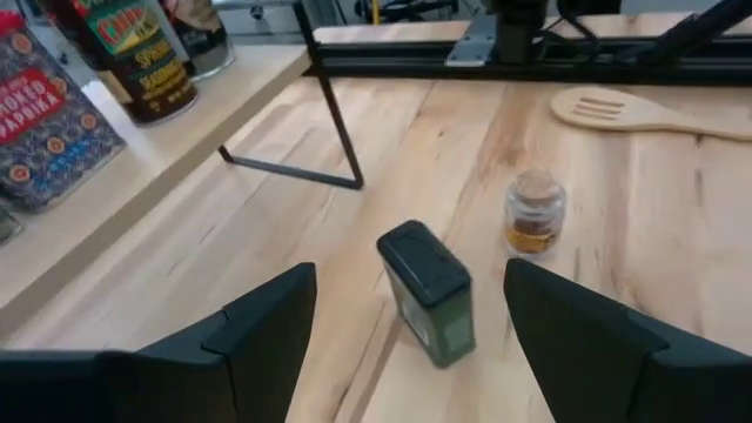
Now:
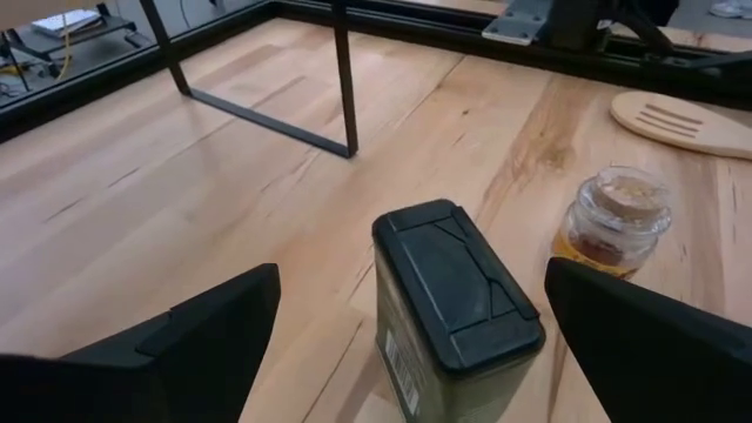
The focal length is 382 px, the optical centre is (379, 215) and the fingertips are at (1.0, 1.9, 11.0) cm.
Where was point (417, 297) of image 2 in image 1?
[406, 276]
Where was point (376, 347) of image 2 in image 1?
[398, 315]
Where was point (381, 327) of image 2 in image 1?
[398, 302]
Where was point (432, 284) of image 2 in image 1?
[412, 267]
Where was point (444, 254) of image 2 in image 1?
[416, 250]
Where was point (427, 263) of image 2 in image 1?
[408, 257]
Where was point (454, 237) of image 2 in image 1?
[418, 242]
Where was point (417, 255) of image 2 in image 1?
[402, 254]
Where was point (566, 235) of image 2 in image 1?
[508, 221]
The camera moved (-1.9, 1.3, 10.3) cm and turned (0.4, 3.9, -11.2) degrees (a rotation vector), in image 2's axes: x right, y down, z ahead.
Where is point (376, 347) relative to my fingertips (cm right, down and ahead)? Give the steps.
Same point in image 1: (398, 315)
Lens distortion: small
With the camera's turn undone = (398, 315) rotated by (-0.4, -3.9, 11.2) degrees = (352, 317)
Parallax in y = 317 − 347 = -30 px
Pixels from centre = 317 − 215 = 102 px
Depth = (focal length × move down − pixels from centre × move ahead) / parallax = (382 × 1.3 − 102 × 10.3) / (-30) = (496.6 − 1050.6) / (-30) = -554 / (-30) = 18.5 cm
Right of the camera = (x − centre x) × depth / focal length = (376 − 379) × 18.5 / 382 = -0.1 cm
Down from the camera = (y − centre y) × depth / focal length = (347 − 215) × 18.5 / 382 = 6.4 cm
From the fingertips = (right, down, depth) − fingertips = (-0.1, 6.4, 18.5) − (1.0, 1.9, 11.0) = (-1.1, 4.5, 7.5) cm
Would closing now pinch that exact spot? no
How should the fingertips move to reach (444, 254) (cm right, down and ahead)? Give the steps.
Same point in image 1: (416, 250)
Lens distortion: small
With the camera's turn undone = (416, 250) rotated by (-0.4, -3.9, 11.2) degrees = (382, 257)
Parallax in x = 382 − 444 = -62 px
Pixels from centre = 382 − 379 = 3 px
Depth = (focal length × move right − pixels from centre × move ahead) / parallax = (382 × (-1.9) − 3 × 10.3) / (-62) = (-725.8 − 30.9) / (-62) = -756.7 / (-62) = 12.2 cm
Right of the camera = (x − centre x) × depth / focal length = (444 − 379) × 12.2 / 382 = 2.1 cm
Down from the camera = (y − centre y) × depth / focal length = (254 − 215) × 12.2 / 382 = 1.2 cm
From the fingertips = (right, down, depth) − fingertips = (2.1, 1.2, 12.2) − (1.0, 1.9, 11.0) = (1.1, -0.7, 1.2) cm
Would closing now pinch that exact spot? maybe
